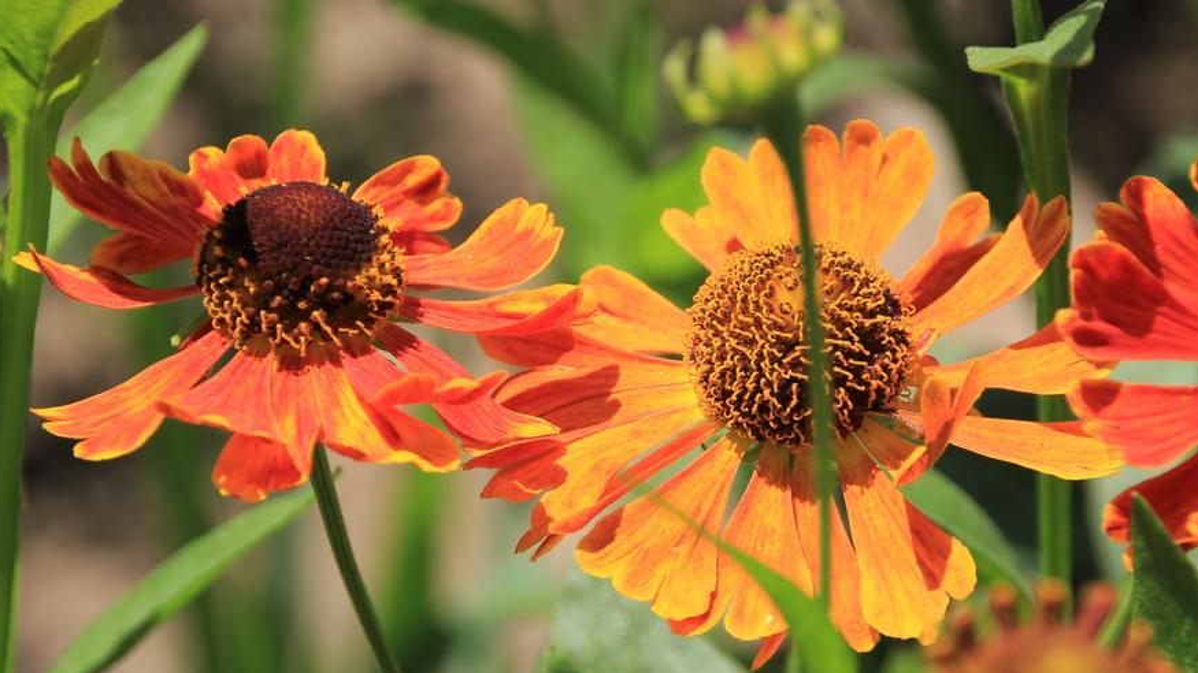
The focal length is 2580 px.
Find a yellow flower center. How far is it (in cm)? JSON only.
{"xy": [776, 350], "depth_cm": 26.5}
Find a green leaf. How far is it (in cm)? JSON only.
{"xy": [145, 612], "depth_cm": 25.6}
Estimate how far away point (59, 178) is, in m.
0.245
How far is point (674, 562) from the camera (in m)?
0.248
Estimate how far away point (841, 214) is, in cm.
27.5
